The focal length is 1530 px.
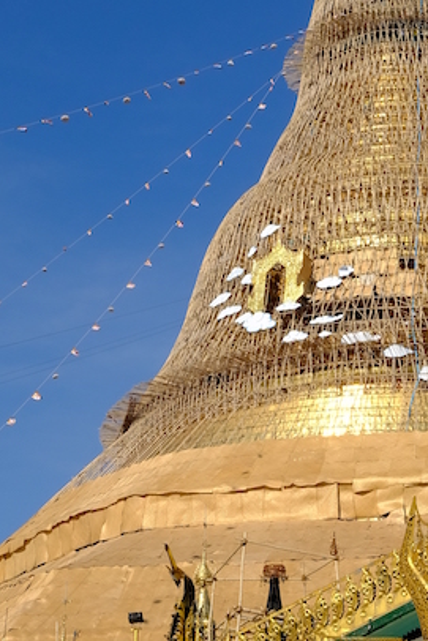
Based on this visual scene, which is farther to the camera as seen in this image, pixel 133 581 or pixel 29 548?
pixel 29 548

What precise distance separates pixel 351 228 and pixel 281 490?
1025 centimetres

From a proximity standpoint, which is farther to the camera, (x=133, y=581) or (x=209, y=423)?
(x=209, y=423)

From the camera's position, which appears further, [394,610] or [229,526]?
[229,526]

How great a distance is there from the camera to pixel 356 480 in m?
42.2

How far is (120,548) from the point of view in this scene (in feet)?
141

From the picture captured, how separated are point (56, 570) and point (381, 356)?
11551mm

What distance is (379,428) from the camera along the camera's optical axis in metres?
44.5

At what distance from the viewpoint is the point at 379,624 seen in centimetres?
1057

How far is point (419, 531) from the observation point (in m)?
9.12

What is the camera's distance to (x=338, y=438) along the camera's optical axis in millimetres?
44198

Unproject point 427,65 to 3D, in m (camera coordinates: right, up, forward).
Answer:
(7.36, 8.81, 52.78)

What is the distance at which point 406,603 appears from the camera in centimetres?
1056

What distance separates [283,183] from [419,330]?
8442 mm

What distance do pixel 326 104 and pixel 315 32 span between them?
313 cm

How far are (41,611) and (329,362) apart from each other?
1206 centimetres

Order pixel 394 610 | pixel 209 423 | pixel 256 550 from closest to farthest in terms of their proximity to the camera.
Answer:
pixel 394 610 < pixel 256 550 < pixel 209 423

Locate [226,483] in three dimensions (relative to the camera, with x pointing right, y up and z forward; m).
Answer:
(0.36, -4.63, 43.43)

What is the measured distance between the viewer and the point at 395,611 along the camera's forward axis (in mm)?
10660

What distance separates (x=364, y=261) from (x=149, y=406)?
359 inches

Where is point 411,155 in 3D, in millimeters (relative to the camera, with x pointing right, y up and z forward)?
(6498, 5437, 50323)

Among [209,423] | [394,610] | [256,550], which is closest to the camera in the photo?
[394,610]

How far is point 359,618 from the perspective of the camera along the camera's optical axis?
10.5 m
